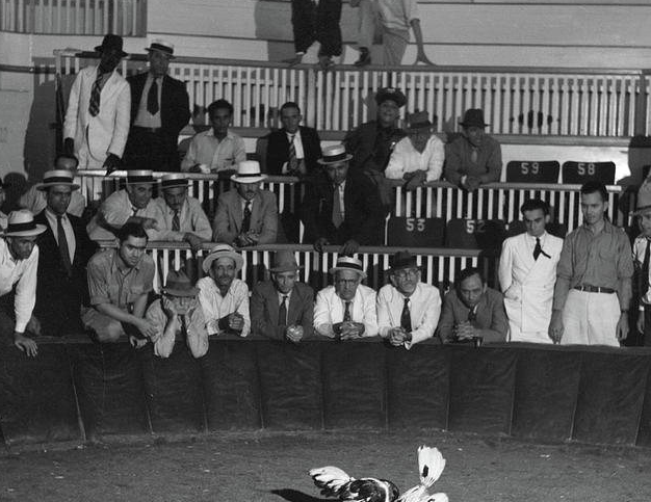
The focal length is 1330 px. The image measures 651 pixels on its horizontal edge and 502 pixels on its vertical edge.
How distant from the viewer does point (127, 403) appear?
34.3 ft

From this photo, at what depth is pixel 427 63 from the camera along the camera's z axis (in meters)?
16.7

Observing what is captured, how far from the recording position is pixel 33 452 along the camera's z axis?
10004 mm

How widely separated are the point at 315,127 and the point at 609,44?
537cm

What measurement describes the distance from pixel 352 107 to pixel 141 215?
4.50 metres

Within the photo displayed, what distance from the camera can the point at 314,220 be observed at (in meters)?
12.9

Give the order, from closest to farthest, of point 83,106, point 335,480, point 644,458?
point 335,480 → point 644,458 → point 83,106

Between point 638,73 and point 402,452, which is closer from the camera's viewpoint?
point 402,452

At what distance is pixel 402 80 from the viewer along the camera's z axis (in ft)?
53.2

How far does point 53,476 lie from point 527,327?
4.31 meters

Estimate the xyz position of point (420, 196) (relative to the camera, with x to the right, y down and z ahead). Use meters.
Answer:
(0.99, -0.56, 13.70)

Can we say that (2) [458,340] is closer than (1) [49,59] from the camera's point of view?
Yes

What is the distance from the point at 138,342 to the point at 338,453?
70.5 inches

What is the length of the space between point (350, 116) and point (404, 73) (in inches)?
33.7

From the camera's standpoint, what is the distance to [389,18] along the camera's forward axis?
676 inches

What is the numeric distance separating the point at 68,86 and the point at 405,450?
7.86 meters

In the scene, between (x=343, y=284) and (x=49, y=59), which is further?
(x=49, y=59)

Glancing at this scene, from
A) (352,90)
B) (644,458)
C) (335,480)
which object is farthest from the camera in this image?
(352,90)

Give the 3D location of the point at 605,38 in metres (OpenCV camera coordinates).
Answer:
(4.09, -3.10, 19.25)

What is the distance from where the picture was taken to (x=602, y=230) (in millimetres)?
11153

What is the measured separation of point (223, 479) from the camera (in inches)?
365

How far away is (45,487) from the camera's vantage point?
29.3ft

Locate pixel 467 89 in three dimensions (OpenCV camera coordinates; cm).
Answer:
(175, -199, 1630)
